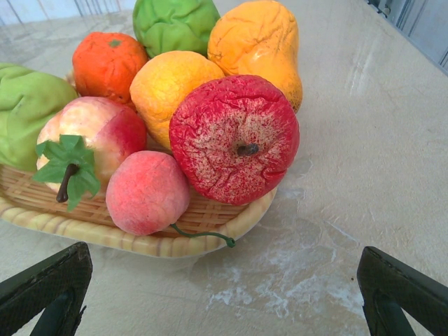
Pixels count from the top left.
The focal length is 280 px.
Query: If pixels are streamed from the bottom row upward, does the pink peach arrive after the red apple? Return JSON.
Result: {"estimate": "no"}
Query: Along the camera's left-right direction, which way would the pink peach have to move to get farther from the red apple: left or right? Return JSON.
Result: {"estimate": "left"}
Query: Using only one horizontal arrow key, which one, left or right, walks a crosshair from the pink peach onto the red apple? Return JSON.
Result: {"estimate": "right"}
